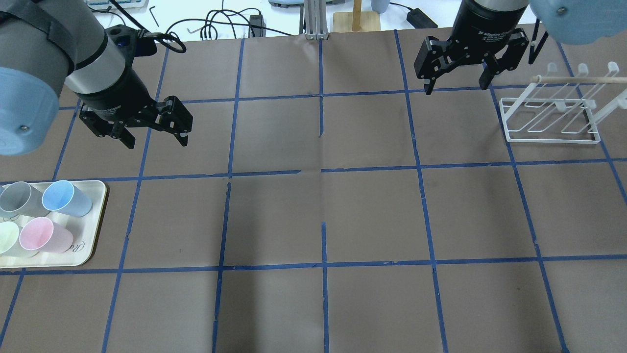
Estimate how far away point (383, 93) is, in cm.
97.4
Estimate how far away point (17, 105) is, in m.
0.27
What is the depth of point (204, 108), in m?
0.99
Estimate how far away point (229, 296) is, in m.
0.77
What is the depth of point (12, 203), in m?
0.83
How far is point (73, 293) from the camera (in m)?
0.79
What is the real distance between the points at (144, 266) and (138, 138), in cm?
36.3
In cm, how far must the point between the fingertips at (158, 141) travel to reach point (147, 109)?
11.1
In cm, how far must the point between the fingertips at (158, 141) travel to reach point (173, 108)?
12.1
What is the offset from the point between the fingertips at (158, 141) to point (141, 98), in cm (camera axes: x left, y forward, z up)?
-3.2, -12.1, 4.7
